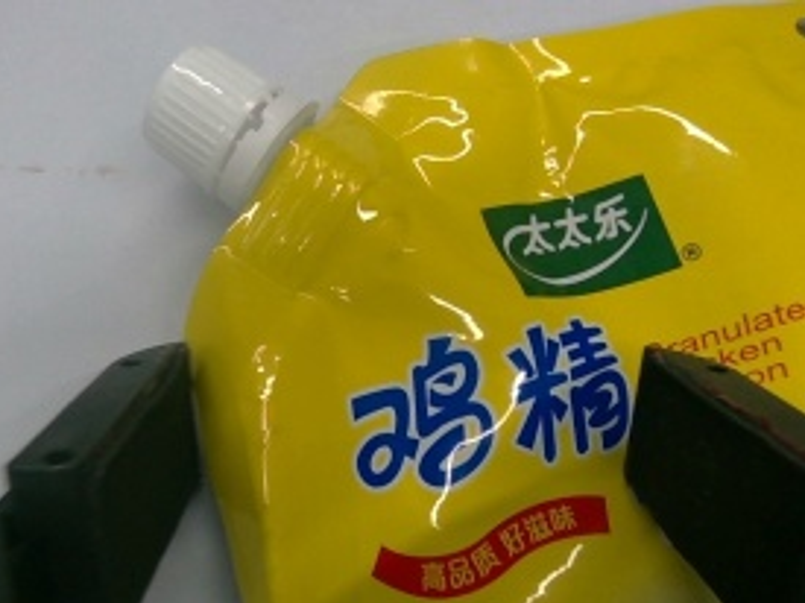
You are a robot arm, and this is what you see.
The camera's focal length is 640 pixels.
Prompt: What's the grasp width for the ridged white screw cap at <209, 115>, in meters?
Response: 0.023 m

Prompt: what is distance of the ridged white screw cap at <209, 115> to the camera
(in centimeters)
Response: 10.1 cm

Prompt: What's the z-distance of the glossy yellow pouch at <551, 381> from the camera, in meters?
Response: 0.102 m

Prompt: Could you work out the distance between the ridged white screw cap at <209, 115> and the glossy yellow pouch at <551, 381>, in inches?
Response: 2.7 in

